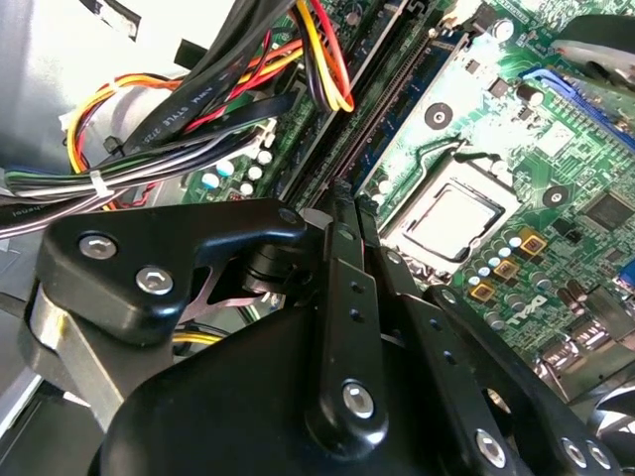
The depth of point [612, 371] minus the depth of point [96, 98] comes out to 0.032m.
From the viewpoint of this photo, point [347, 280] is 0.095m away.
The 3D distance between point [347, 280] and point [96, 98] comes to 0.134m.
In the comparison between point [436, 326] and point [620, 194], the closer to the camera is point [436, 326].
The estimated depth of point [552, 150] from the camera is 0.176m.
From the lens, point [460, 414] is about 0.068m away.
